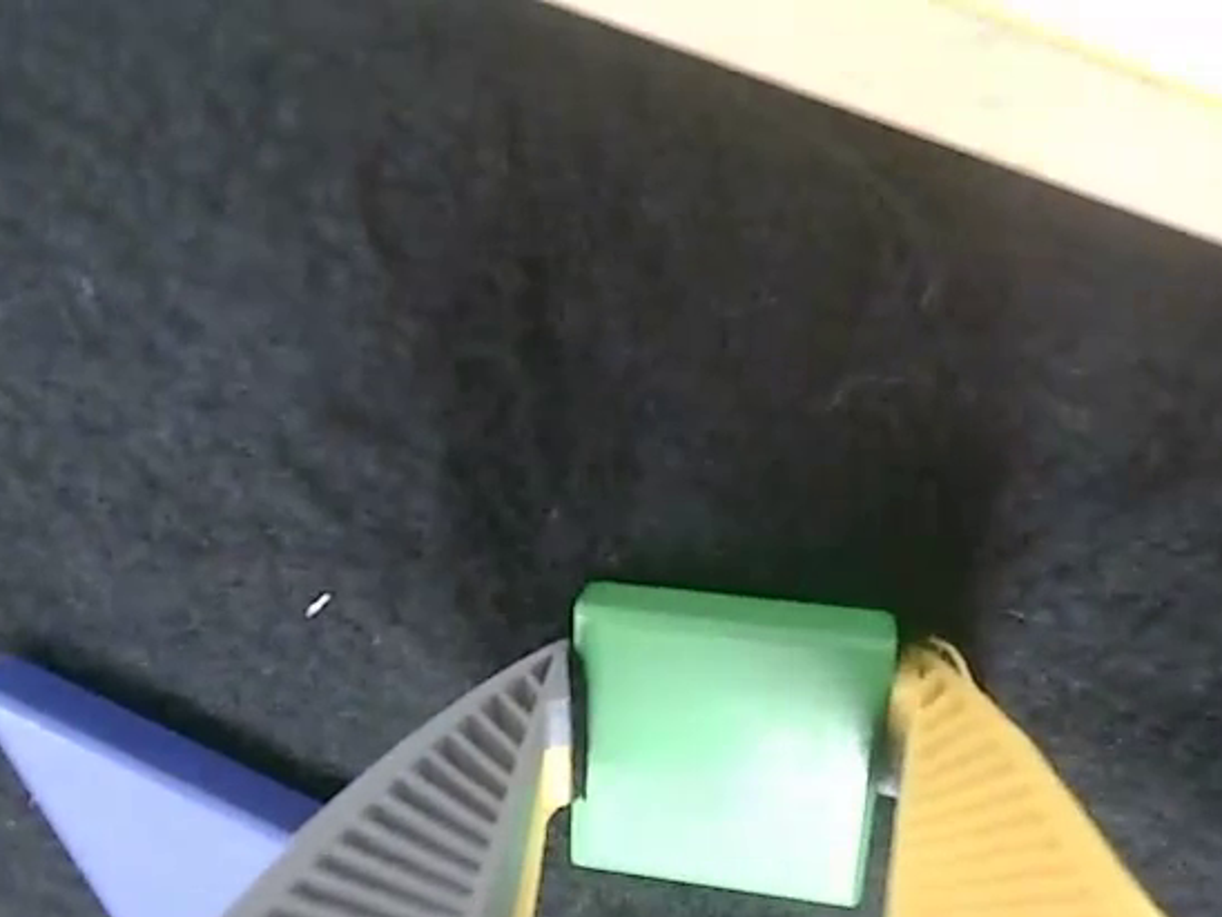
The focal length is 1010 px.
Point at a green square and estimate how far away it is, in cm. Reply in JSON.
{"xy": [732, 757], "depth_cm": 12.8}
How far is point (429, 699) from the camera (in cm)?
14.4
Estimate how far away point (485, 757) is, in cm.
10.4
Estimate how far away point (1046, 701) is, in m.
0.13
